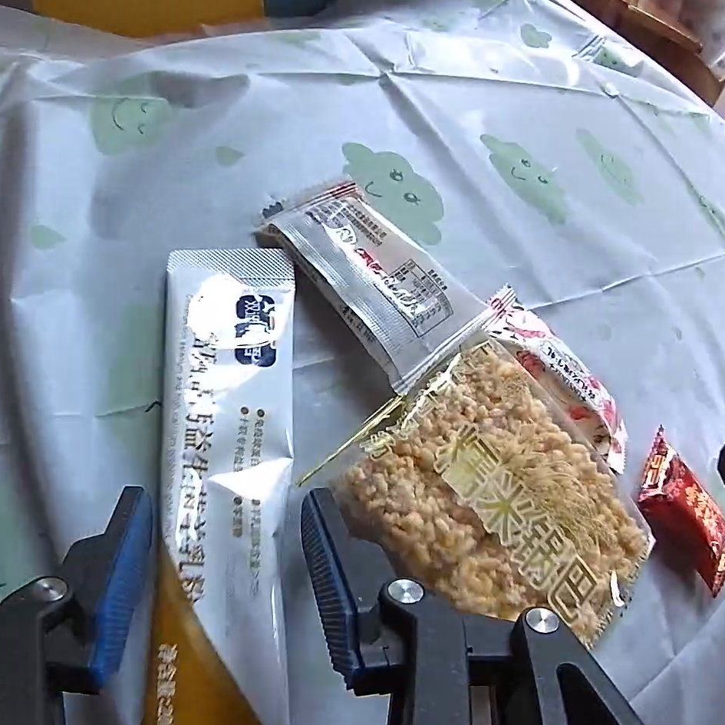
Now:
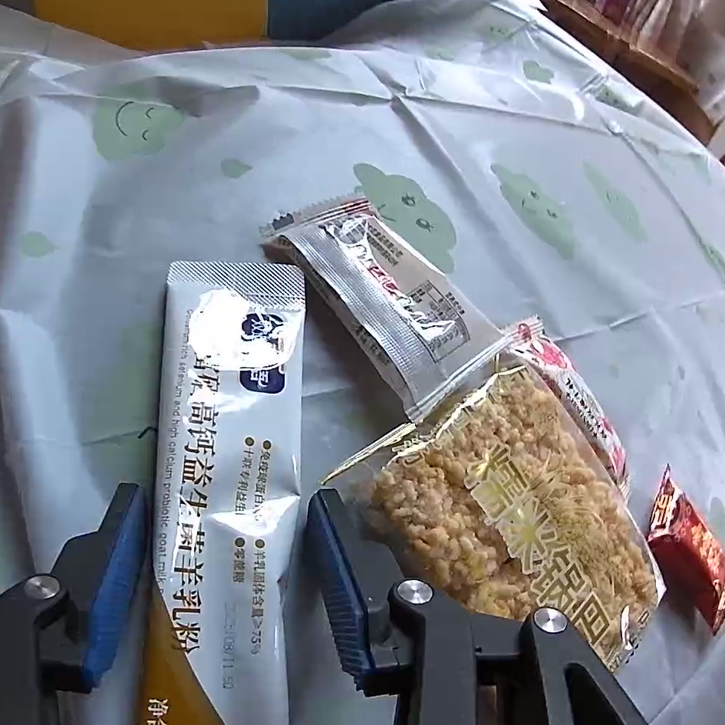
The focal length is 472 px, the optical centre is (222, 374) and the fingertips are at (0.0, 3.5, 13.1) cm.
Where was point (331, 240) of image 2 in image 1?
[318, 225]
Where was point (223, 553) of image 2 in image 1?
[223, 511]
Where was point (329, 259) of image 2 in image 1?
[316, 244]
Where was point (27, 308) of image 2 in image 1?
[40, 298]
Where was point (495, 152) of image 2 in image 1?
[485, 122]
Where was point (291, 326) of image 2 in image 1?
[281, 305]
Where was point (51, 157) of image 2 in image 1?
[54, 156]
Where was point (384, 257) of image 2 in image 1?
[369, 238]
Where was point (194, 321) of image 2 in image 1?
[193, 305]
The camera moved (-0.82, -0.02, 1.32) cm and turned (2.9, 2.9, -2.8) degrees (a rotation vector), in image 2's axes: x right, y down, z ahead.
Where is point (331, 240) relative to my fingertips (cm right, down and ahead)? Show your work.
In image 1: (318, 225)
Lens distortion: small
Corrected for the turn = (318, 225) rotated by (-2.9, -2.9, 2.8) degrees = (299, 256)
Shift in x = 299 - 331 = -32 px
Pixels from centre = 299 - 222 = 77 px
Depth = (focal length × move right - pixels from centre × move ahead) / shift = (472 × (-0.82) - 77 × 1.32) / (-32) = (-387.04 - 101.64) / (-32) = -488.68 / (-32) = 15.3 cm
Right of the camera ≈ 3.7 cm
Down from the camera ≈ -4.5 cm
From the fingertips = (right, down, depth) - fingertips = (3.7, -4.5, 15.3) - (0.0, 3.5, 13.1) = (3.7, -8.0, 2.2) cm
Between the fingers? no
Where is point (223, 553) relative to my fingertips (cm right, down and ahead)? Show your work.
In image 1: (223, 511)
Lens distortion: small
Corrected for the turn = (223, 511) rotated by (-2.9, -2.9, 2.8) degrees = (192, 537)
Shift in x = 192 - 223 = -31 px
Pixels from centre = 192 - 222 = -30 px
Depth = (focal length × move right - pixels from centre × move ahead) / shift = (472 × (-0.82) - (-30) × 1.32) / (-31) = (-387.04 - (-39.6)) / (-31) = -347.44 / (-31) = 11.2 cm
Right of the camera ≈ 0.0 cm
Down from the camera ≈ 4.5 cm
From the fingertips = (right, down, depth) - fingertips = (0.0, 4.5, 11.2) - (0.0, 3.5, 13.1) = (0.0, 1.0, -1.9) cm
Between the fingers? yes
